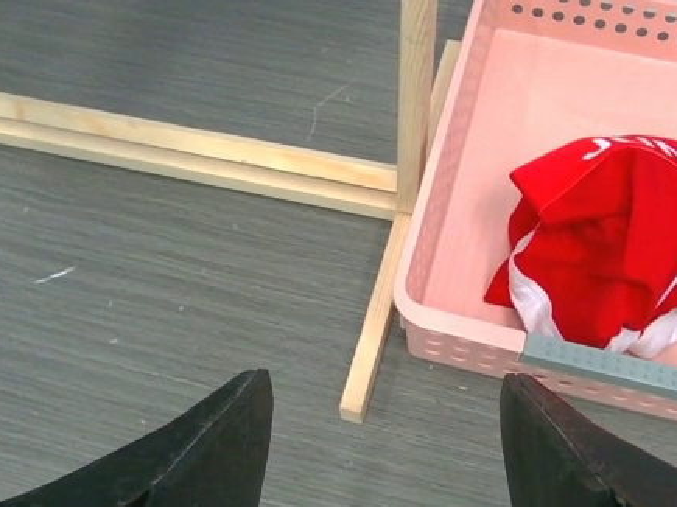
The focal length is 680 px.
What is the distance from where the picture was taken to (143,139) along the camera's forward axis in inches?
16.65

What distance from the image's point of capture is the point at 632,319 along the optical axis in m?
0.308

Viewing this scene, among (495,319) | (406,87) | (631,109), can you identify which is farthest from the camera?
(631,109)

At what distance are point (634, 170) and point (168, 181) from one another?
0.289 meters

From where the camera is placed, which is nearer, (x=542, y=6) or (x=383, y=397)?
(x=383, y=397)

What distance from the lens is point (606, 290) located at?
1.025 feet

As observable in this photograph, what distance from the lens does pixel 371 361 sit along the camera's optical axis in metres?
0.360

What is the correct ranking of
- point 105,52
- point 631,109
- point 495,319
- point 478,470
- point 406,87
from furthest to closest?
point 105,52 > point 631,109 > point 495,319 > point 478,470 > point 406,87

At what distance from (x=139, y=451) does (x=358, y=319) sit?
0.303 m

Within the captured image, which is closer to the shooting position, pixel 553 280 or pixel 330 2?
pixel 553 280

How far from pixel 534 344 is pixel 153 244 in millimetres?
249

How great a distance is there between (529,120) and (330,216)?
0.154 m

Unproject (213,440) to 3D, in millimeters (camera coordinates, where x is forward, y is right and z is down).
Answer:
(103, -19, 29)

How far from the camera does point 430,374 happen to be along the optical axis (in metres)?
0.378

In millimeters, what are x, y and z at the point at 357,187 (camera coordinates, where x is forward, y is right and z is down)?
(415, 13, -40)

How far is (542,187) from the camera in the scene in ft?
1.116

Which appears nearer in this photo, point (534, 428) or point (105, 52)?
point (534, 428)

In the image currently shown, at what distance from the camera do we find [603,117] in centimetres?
45.8

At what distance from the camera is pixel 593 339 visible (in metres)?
0.310

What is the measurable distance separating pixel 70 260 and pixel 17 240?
3.9cm

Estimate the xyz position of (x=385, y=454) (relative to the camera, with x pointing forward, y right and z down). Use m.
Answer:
(0.358, 0.026, 0.110)

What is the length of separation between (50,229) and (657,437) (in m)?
0.387

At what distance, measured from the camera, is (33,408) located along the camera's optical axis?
385 mm
